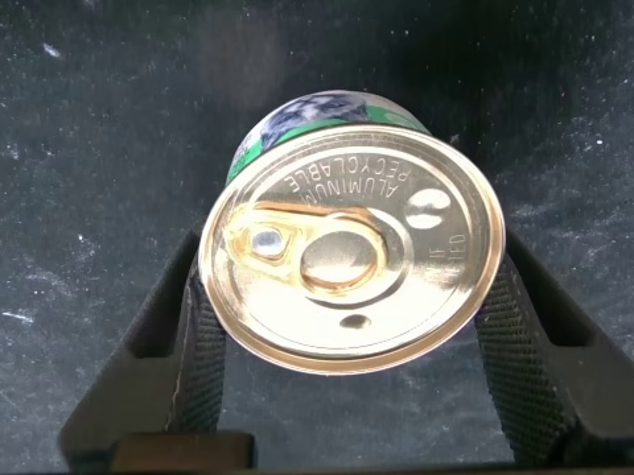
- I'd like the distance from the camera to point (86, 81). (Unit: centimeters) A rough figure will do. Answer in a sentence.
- Point (86, 81) sits 10 centimeters from the camera.
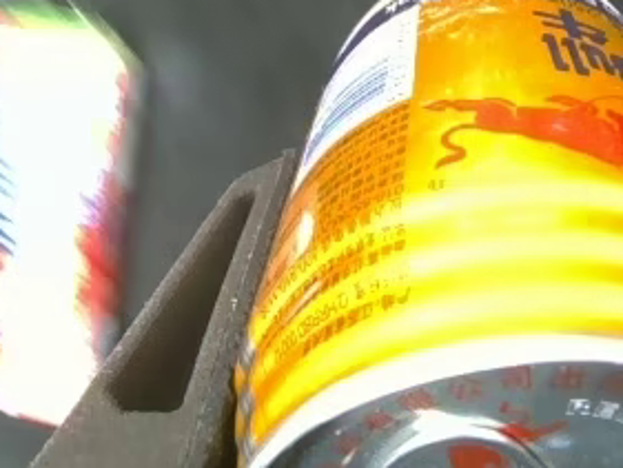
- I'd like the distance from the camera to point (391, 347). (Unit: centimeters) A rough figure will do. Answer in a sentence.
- Point (391, 347) sits 7 centimeters from the camera.
